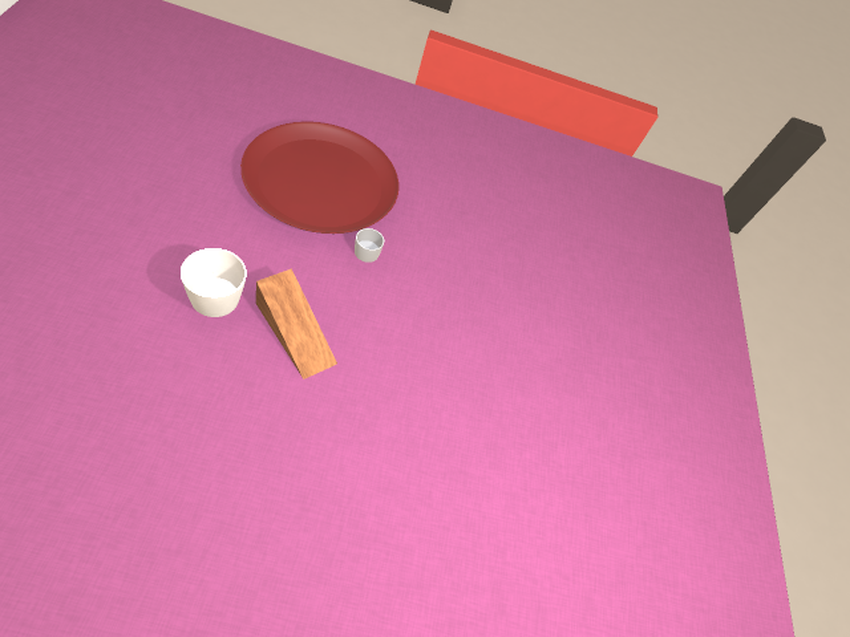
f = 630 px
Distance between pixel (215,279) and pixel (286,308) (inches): 4.1 inches
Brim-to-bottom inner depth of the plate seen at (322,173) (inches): 0.6 inches
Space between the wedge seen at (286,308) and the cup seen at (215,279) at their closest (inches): 0.5 inches
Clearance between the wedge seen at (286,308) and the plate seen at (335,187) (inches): 3.6 inches
